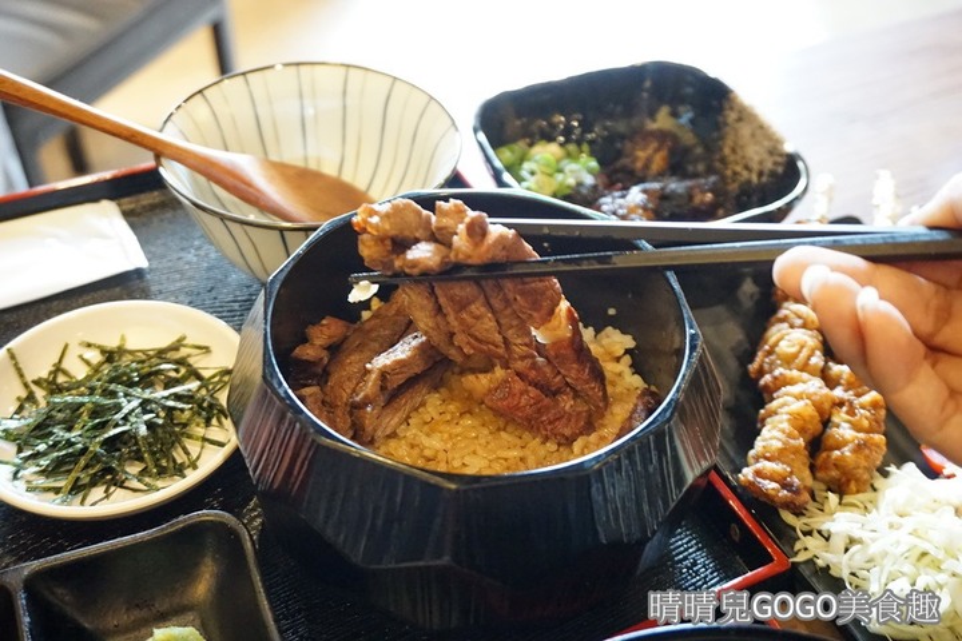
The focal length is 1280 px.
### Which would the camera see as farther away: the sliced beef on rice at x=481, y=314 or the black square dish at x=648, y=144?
The black square dish.

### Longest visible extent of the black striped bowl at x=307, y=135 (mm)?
117mm.

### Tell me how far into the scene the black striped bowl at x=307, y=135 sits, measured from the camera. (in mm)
521mm.

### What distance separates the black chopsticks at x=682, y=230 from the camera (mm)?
369mm.

